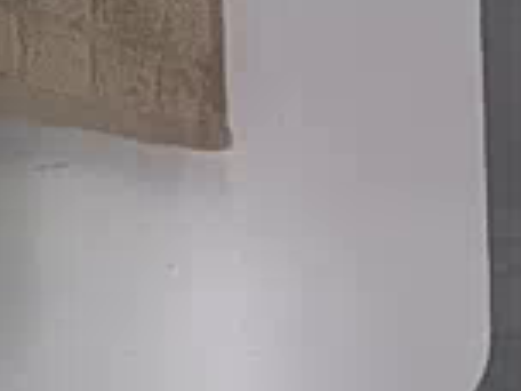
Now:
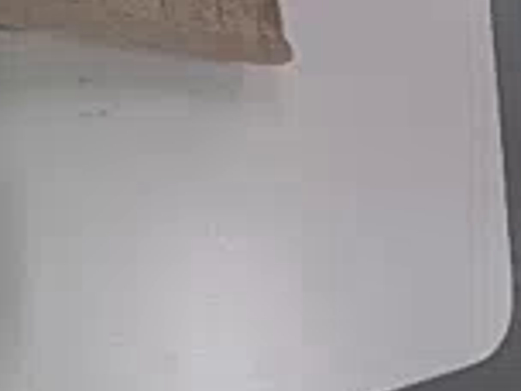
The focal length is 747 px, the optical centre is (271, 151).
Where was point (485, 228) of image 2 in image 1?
[463, 275]
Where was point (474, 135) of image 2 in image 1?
[457, 180]
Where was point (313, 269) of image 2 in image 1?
[275, 322]
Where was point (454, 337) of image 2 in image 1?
[424, 388]
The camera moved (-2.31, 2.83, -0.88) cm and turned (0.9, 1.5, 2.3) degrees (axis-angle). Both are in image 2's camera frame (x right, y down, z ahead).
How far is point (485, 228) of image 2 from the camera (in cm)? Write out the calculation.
Same point in image 1: (463, 275)
Lens distortion: small
Corrected for the turn = (463, 275) rotated by (-0.9, -1.5, -2.3) degrees = (448, 279)
Shift in y = 279 - 228 = 51 px
Pixels from centre = 279 - 151 = 128 px
Depth = (focal length × move down - pixels from centre × move ahead) / shift = (747 × 2.83 - 128 × (-0.88)) / 51 = (2114.01 - (-112.64)) / 51 = 2226.65 / 51 = 43.7 cm
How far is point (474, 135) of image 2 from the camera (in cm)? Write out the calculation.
Same point in image 1: (457, 180)
Lens distortion: small
Corrected for the turn = (457, 180) rotated by (-0.9, -1.5, -2.3) degrees = (438, 184)
Shift in y = 184 - 135 = 49 px
Pixels from centre = 184 - 151 = 33 px
Depth = (focal length × move down - pixels from centre × move ahead) / shift = (747 × 2.83 - 33 × (-0.88)) / 49 = (2114.01 - (-29.04)) / 49 = 2143.05 / 49 = 43.7 cm
